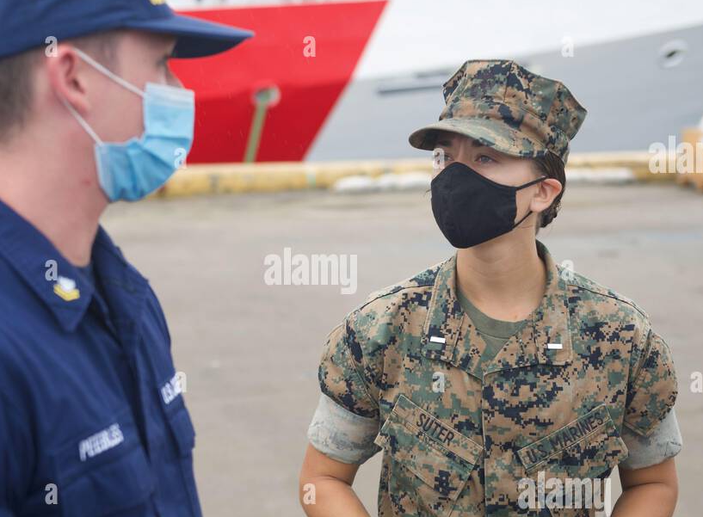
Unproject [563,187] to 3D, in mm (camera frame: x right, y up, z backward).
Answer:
(424, 142, -2097)

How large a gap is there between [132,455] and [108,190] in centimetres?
37

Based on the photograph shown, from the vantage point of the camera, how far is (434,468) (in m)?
1.89

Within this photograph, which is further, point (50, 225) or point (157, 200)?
point (157, 200)

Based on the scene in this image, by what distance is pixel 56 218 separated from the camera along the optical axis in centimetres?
137

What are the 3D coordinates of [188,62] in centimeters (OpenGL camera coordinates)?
(-160, 191, -1011)

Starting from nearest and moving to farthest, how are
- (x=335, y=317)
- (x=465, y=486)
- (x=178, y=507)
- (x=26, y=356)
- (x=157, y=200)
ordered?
(x=26, y=356), (x=178, y=507), (x=465, y=486), (x=335, y=317), (x=157, y=200)

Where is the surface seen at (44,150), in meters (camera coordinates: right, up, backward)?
(-0.40, 0.14, -1.34)

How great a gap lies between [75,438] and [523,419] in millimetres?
921

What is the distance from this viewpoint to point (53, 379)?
4.08ft

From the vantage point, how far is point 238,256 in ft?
27.4

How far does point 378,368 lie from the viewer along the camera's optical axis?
1943 mm

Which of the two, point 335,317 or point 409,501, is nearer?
point 409,501

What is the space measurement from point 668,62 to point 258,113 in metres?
5.19

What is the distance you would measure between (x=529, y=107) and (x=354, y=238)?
7008 millimetres

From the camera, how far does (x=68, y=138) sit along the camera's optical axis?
1.35 meters

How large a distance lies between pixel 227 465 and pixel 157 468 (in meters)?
3.16

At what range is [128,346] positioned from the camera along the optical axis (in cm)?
144

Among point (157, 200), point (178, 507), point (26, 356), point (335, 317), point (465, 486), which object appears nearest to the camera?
point (26, 356)

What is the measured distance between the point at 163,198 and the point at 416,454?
31.2ft

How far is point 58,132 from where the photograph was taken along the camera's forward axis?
1.34 m

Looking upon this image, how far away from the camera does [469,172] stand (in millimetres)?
2034

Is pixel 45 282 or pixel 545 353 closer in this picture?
pixel 45 282
